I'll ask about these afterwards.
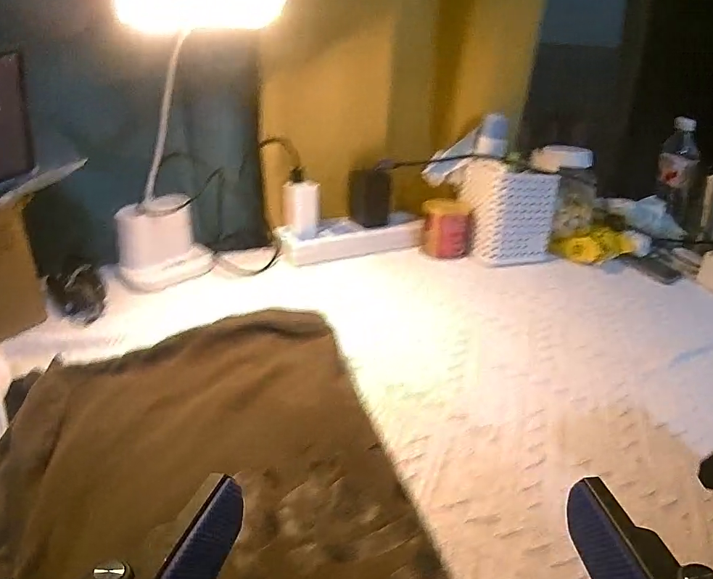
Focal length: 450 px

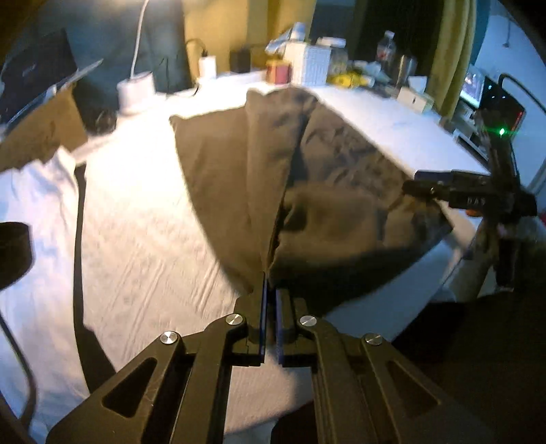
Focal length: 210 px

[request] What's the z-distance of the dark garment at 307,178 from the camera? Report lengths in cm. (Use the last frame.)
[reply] 21 cm
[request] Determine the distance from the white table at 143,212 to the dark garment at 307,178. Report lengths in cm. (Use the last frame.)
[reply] 17 cm
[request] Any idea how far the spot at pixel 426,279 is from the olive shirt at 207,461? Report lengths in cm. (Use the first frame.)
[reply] 32 cm
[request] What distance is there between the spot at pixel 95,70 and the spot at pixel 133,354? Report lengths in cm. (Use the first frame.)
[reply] 32 cm
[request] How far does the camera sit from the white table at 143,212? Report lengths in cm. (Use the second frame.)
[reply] 19 cm
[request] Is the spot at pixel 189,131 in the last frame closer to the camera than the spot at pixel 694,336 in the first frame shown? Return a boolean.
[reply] true
